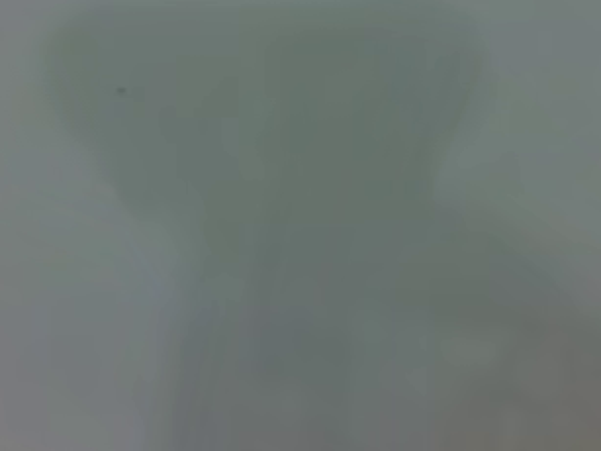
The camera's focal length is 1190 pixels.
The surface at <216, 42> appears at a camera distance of 332 millimetres.
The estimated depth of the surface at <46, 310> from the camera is 311 millimetres.
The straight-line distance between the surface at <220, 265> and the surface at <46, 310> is 47 millimetres.
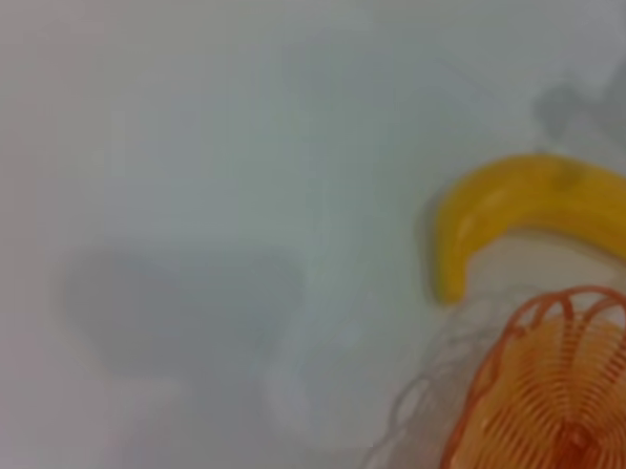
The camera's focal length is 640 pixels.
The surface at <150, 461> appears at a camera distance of 270 millimetres.
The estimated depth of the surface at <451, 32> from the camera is 478 millimetres.
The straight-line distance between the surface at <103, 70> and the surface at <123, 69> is 11 millimetres.
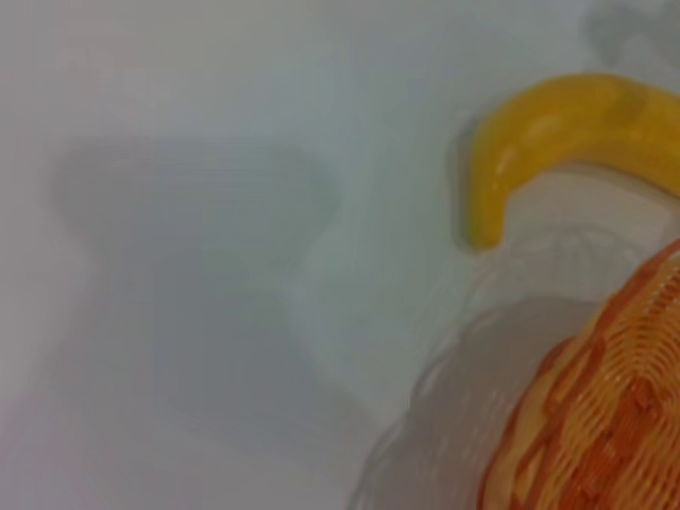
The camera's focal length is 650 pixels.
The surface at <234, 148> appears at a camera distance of 292 millimetres.
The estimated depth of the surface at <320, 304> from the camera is 271 millimetres.
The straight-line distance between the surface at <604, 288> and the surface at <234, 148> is 187 millimetres.
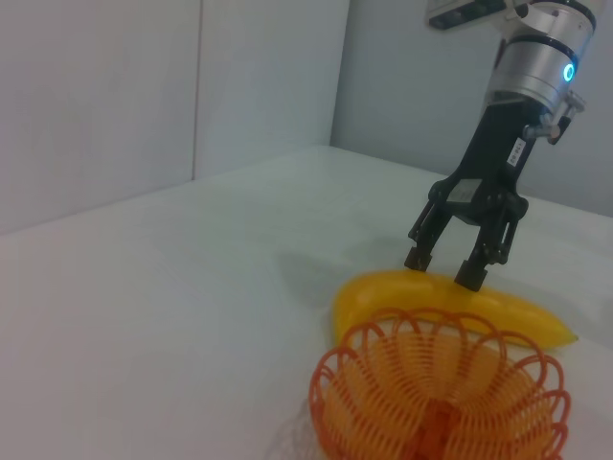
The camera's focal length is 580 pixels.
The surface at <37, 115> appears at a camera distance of 535 millimetres.
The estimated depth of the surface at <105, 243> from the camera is 562 millimetres.
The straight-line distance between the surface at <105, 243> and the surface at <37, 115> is 131 millimetres.
